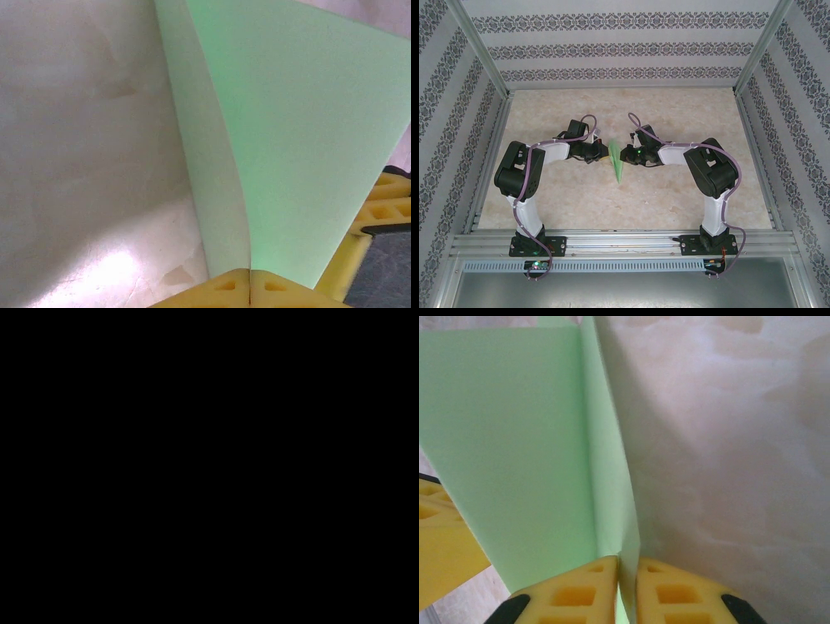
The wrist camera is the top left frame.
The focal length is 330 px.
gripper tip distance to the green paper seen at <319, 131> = 2 inches
